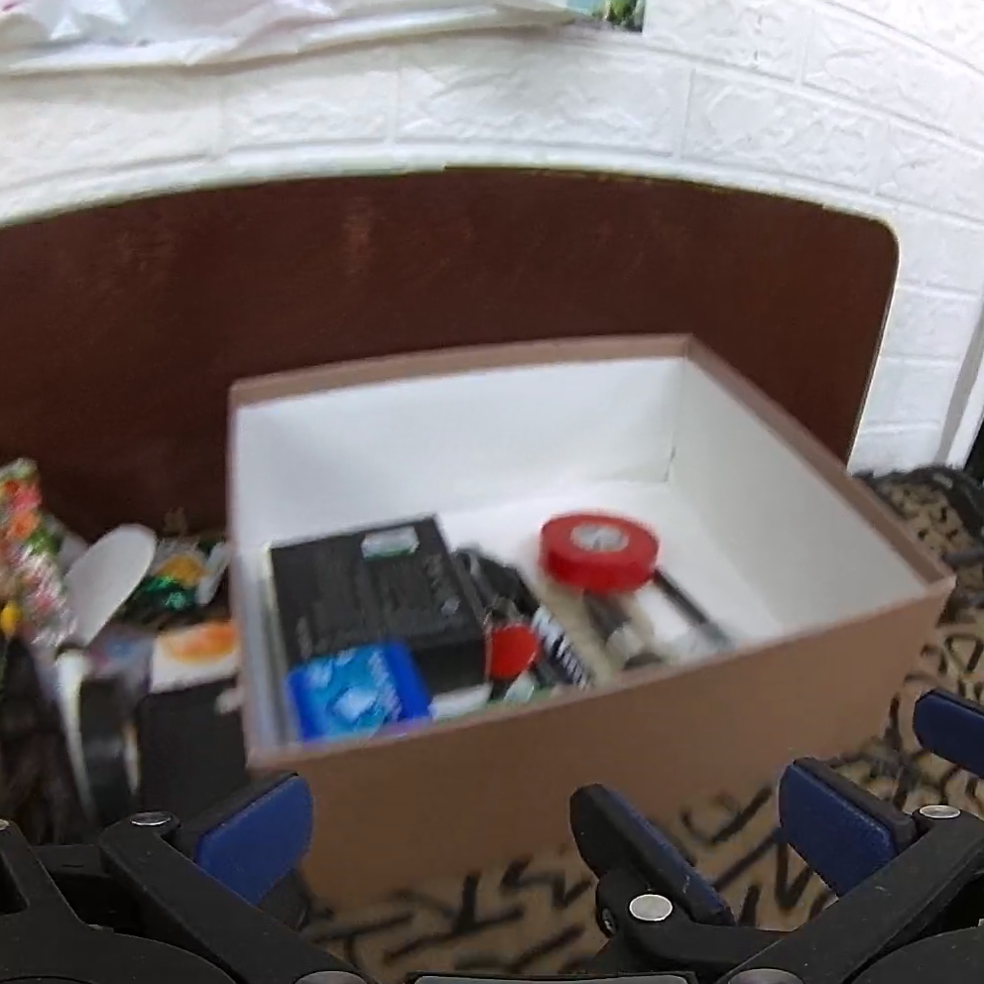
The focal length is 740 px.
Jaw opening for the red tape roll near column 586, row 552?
7.0 centimetres.
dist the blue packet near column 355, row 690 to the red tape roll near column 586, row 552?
17.4 centimetres.
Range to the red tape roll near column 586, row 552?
43.6 centimetres.
